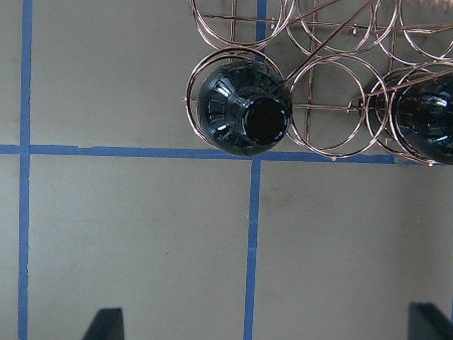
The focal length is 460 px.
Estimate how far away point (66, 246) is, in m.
0.493
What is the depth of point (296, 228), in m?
0.508
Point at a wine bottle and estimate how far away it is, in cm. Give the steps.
Pixel: (231, 91)
Opposite edges: (244, 60), (244, 154)
Span in pixels = 154 - 60 = 94 px
Physical span: about 6.8 cm
Depth = focal length * physical span / span in pixels = 460 * 6.8 / 94 = 33.3 cm
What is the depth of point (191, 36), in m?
0.487
